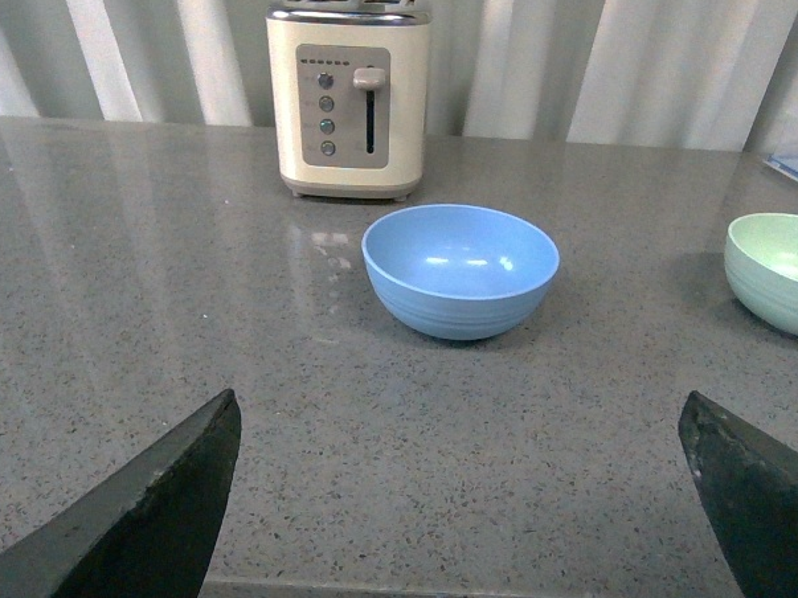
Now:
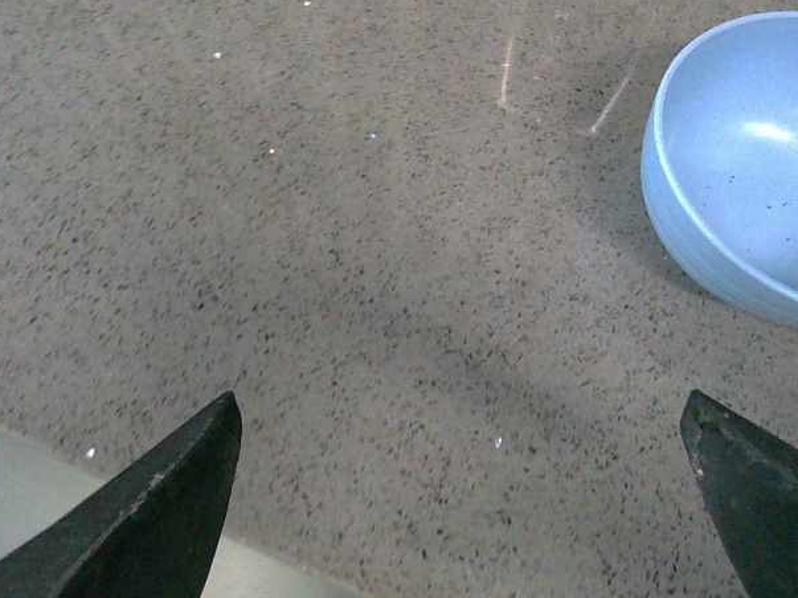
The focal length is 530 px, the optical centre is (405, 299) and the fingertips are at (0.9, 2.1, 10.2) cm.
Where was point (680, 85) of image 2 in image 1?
[375, 244]
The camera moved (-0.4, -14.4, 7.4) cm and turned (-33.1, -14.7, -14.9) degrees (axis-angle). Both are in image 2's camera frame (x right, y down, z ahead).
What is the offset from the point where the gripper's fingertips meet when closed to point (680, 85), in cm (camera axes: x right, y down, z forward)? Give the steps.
In image 1: (375, 244)
Lens distortion: small
With the camera's turn undone = (375, 244) rotated by (33.1, 14.7, 14.9) degrees = (596, -122)
Parallax in y = -122 - 85 = -207 px
Pixels from centre = -122 - 299 = -421 px
Depth = (focal length · move down - pixels from centre · move ahead) / parallax = (530 · (-14.4) - (-421) · 7.4) / (-207) = (-7632 - (-3115.4)) / (-207) = -4516.6 / (-207) = 21.8 cm
Right of the camera = (x - centre x) · depth / focal length = (680 - 405) · 21.8 / 530 = 11.3 cm
Down from the camera = (y - centre y) · depth / focal length = (85 - 299) · 21.8 / 530 = -8.8 cm
From the fingertips = (right, down, depth) - fingertips = (11.3, -8.8, 21.8) - (0.9, 2.1, 10.2) = (10.4, -10.9, 11.6) cm
Between the fingers? no
